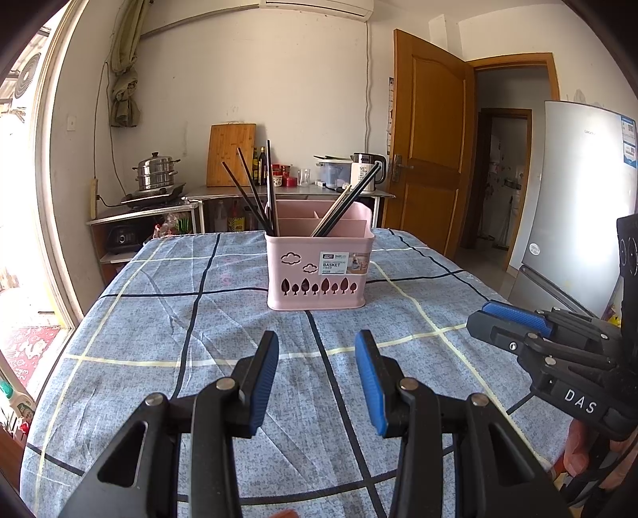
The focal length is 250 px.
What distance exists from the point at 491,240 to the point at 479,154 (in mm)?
1314

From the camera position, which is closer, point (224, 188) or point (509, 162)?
point (224, 188)

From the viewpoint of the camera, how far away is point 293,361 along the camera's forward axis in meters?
0.256

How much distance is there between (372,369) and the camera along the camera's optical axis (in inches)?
3.44

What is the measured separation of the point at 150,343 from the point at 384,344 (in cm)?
29.5

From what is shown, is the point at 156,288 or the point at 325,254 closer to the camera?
the point at 325,254

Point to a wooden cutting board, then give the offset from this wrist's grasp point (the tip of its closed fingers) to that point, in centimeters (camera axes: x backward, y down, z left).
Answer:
(230, 154), offset (-125.8, -81.3, 55.2)

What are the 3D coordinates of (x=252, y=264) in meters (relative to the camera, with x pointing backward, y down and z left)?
(-0.459, -0.017, 0.120)

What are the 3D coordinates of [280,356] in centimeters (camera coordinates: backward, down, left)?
(-25.9, 9.2, 3.9)

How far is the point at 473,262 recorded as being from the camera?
246.2 cm

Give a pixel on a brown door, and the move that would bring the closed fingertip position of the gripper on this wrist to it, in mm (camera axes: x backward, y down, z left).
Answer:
(430, 140), offset (-1224, -944, -780)

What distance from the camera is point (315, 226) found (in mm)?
345

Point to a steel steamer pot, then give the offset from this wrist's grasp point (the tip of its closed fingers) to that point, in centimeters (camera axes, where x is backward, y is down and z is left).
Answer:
[155, 171], offset (-94.9, -60.9, 89.9)

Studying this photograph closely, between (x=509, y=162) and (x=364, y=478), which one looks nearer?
(x=364, y=478)

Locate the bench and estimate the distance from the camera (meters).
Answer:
(151, 359), 0.229 meters

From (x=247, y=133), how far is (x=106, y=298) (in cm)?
141.9

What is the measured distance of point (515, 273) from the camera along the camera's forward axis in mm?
2169

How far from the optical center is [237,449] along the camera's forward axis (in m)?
0.156

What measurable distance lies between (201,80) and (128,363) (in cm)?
176.9

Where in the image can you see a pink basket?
(317,275)

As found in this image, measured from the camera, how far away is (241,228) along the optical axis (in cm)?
154.1

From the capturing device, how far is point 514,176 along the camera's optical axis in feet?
8.775
